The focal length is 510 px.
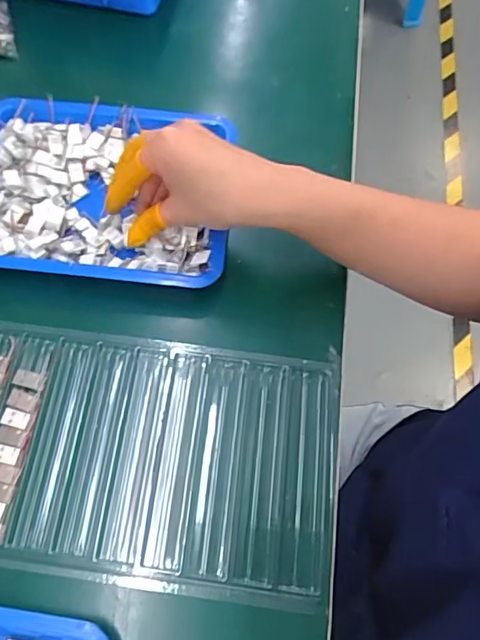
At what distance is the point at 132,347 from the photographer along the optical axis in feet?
1.219

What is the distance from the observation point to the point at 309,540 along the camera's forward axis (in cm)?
32.8

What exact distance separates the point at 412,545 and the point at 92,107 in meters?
0.417

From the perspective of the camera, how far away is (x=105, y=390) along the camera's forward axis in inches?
14.11

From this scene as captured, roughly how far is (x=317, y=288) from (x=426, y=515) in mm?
192

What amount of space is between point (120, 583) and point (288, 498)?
0.121 m

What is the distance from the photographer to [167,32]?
57.5 centimetres

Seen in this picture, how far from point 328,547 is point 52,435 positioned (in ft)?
0.658

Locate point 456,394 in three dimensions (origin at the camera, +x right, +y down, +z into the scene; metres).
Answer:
(0.503, 0.180, 1.240)

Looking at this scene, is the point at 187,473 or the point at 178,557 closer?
the point at 178,557

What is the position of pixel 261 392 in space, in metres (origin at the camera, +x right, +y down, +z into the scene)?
(0.014, 0.053, 0.366)

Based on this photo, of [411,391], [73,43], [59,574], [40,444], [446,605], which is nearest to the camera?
[446,605]

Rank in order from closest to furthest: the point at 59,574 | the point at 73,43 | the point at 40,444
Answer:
the point at 59,574 < the point at 40,444 < the point at 73,43

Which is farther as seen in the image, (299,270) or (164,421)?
(299,270)

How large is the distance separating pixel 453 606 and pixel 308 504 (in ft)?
0.403

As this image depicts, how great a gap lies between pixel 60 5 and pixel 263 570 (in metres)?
0.586

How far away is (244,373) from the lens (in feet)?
1.210

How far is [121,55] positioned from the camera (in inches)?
23.69

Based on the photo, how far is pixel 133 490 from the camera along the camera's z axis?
1.084ft

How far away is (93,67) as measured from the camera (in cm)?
61.5

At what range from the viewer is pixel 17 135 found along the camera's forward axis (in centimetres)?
43.3

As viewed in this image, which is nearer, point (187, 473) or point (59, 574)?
point (59, 574)

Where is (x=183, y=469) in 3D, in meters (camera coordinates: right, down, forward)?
(-0.039, 0.104, 0.341)
